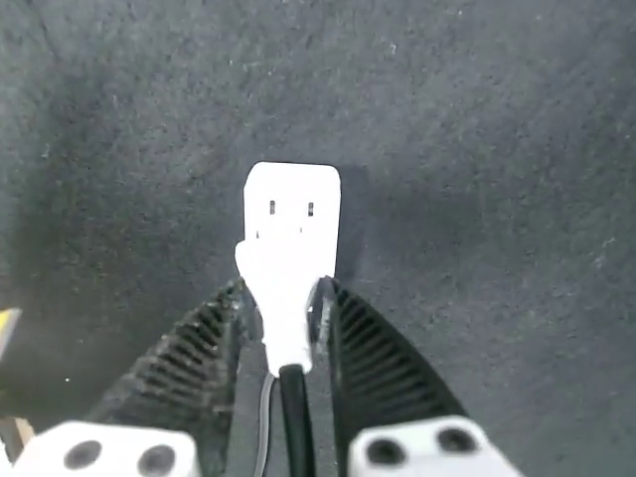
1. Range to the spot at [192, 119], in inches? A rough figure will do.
Roughly 6 inches.
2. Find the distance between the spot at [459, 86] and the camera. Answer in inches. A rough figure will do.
5 inches from the camera.
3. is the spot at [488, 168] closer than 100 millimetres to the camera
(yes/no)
no
